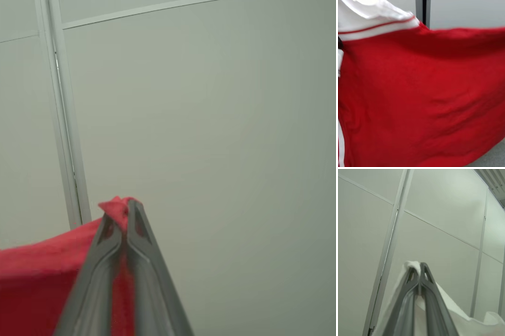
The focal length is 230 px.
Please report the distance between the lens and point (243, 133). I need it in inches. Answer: around 28.5 in
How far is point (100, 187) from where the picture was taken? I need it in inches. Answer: around 26.5 in
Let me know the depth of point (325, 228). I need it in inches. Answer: around 29.2 in
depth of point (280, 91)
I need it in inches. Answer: around 29.1 in
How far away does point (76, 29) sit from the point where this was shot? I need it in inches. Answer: around 26.8 in
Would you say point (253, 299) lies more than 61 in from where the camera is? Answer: nope
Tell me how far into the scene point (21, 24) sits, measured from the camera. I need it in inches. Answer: around 25.6 in
